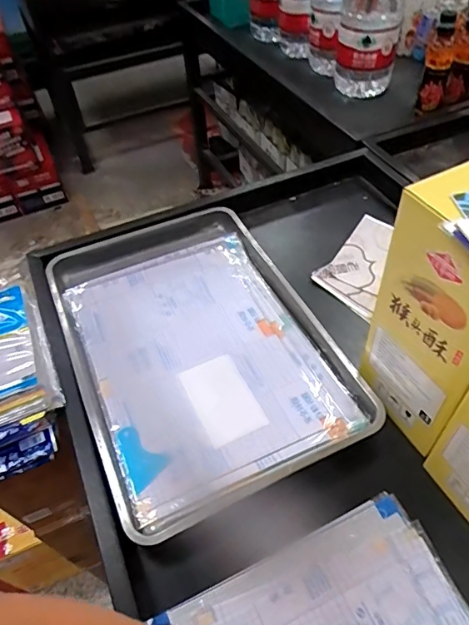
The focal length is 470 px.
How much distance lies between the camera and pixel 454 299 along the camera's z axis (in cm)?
48.0

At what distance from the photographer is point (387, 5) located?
1.081 meters

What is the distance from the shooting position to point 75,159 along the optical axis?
6.665 feet

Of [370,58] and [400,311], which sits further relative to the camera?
[370,58]

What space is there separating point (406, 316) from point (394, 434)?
187 millimetres

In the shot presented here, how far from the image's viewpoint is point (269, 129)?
1.608m

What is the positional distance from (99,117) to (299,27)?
3.419 ft

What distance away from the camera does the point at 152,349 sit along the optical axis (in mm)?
771

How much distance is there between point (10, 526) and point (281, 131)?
1370 mm

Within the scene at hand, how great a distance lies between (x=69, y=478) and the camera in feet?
2.394

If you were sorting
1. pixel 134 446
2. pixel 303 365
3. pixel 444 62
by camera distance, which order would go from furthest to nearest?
pixel 444 62 → pixel 303 365 → pixel 134 446

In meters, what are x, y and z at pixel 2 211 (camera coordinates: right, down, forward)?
(-0.995, -0.428, 2.049)

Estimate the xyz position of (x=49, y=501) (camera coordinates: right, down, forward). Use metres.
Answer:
(-0.311, 0.319, 0.776)

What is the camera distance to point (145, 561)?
0.574 m

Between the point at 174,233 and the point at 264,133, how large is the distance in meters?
0.835

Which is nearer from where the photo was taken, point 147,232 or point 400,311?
point 400,311

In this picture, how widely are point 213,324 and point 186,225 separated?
0.279 metres

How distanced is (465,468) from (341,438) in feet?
0.522

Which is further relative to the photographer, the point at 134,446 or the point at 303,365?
the point at 303,365

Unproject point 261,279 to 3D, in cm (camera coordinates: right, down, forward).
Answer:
(5.2, -6.1, 87.2)

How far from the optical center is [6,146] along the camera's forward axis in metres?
1.687

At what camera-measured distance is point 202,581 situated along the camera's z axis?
1.952 ft

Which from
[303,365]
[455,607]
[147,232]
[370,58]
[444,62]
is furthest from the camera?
[370,58]
